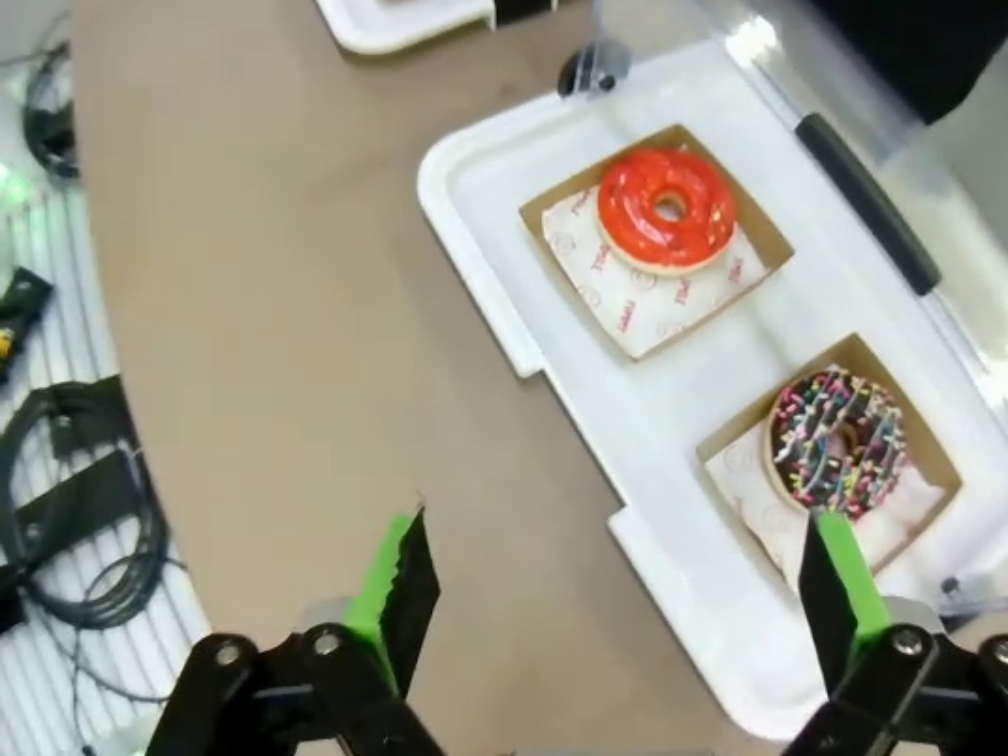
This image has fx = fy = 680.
Input: the red donut at [645, 185] how wide
(in cm)
Output: approximately 9.1 cm
Input: The white tray at [642, 414] — depth (cm)?
Output: approximately 42.5 cm
